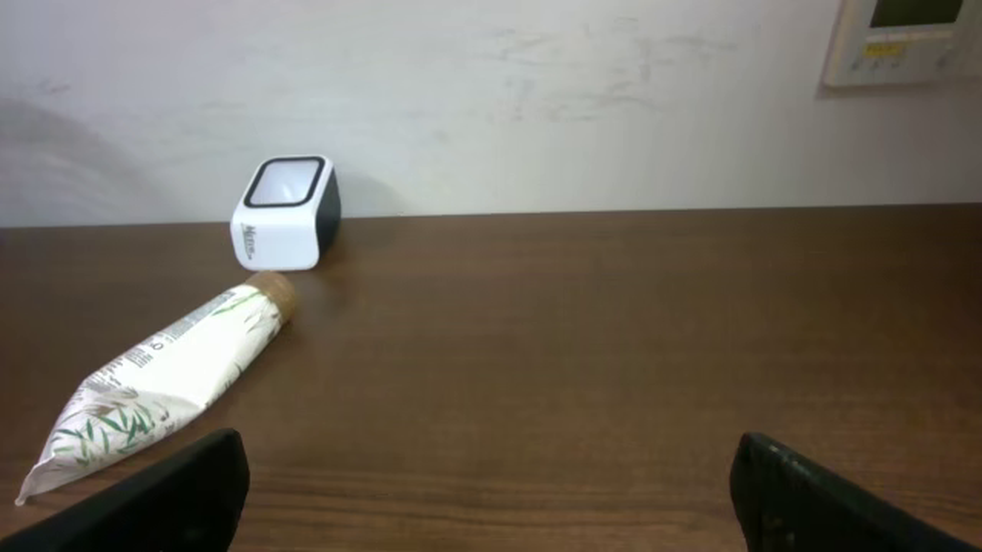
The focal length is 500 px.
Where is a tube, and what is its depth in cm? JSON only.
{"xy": [155, 388], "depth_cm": 32.2}
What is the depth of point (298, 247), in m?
0.51
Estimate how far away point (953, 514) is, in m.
0.26
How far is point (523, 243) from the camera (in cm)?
55.9
